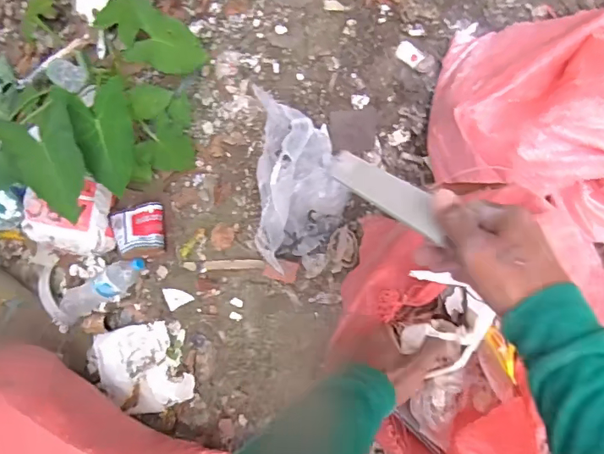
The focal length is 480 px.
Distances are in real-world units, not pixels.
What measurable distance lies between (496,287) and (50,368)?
1.05 m

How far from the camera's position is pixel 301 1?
121.4 cm

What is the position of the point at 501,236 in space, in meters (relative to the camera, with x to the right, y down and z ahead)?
(0.146, 0.007, 0.351)

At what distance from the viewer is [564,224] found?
601mm

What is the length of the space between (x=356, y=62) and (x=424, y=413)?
2.878ft

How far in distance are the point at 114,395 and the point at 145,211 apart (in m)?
0.53

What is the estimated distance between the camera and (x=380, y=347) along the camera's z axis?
1.747 ft

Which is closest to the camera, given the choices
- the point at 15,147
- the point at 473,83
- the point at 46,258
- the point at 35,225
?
the point at 473,83

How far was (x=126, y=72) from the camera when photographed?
1264 mm

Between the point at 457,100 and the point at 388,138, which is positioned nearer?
the point at 457,100

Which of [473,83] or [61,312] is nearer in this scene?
[473,83]

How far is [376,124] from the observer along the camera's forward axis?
1181mm

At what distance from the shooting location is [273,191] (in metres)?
1.13

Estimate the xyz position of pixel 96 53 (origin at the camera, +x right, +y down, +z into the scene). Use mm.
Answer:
(-555, -466, 1286)

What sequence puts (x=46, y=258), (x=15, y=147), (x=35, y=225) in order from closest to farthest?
(x=15, y=147) < (x=35, y=225) < (x=46, y=258)

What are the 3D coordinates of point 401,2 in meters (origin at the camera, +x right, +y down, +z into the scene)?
(0.239, -0.540, 1.148)

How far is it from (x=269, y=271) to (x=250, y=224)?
0.13m

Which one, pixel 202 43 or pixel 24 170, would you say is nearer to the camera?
pixel 24 170

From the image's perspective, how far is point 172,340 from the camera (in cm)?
130.8

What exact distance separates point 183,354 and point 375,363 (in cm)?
89.8

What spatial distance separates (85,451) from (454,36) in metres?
1.24

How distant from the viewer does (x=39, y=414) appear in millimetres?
1051

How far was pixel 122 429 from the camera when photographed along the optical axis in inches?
44.82
